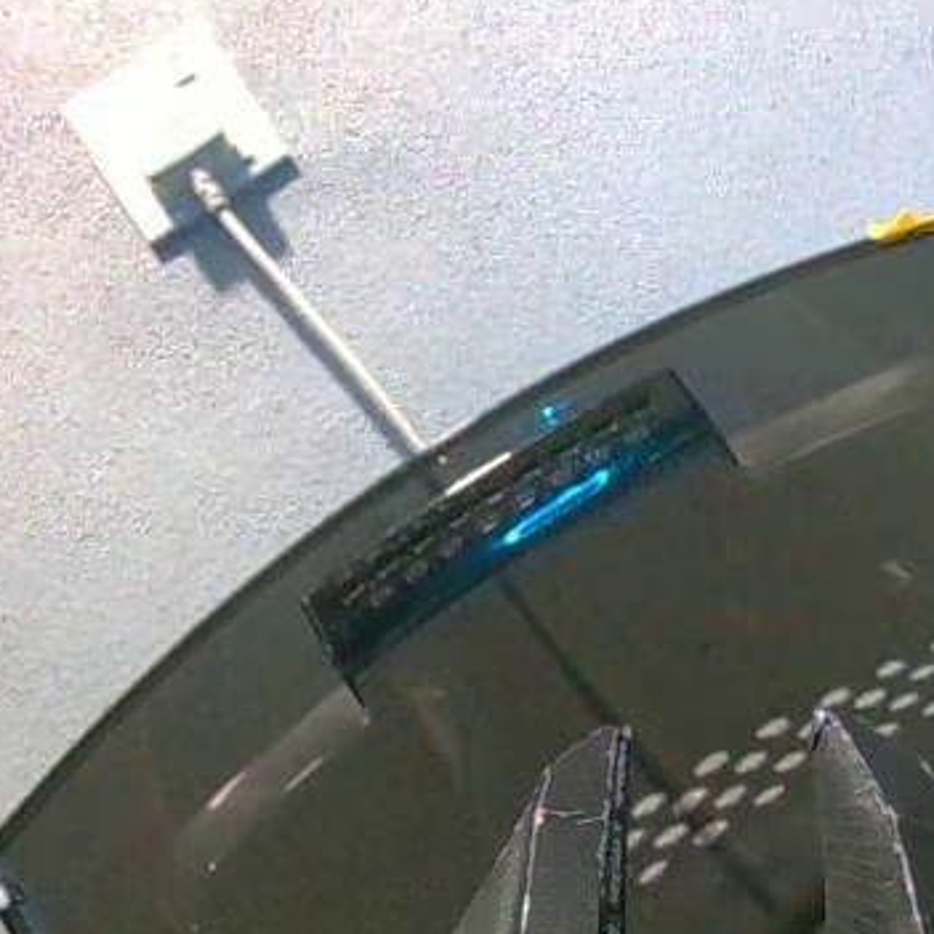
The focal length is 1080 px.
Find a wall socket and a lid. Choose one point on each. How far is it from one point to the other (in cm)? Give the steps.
Wall socket: pixel (179, 113), depth ≈ 59.6 cm
Lid: pixel (844, 568), depth ≈ 36.8 cm
Gap across the image ≈ 40.6 cm
Depth gap = 59.6 - 36.8 = 22.8 cm
Total distance = √(gap across the image² + depth gap²) = √(40.6² + 22.8²) = 46.6 cm
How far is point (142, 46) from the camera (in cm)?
61.6
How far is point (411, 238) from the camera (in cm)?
59.6
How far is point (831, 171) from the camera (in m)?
0.604
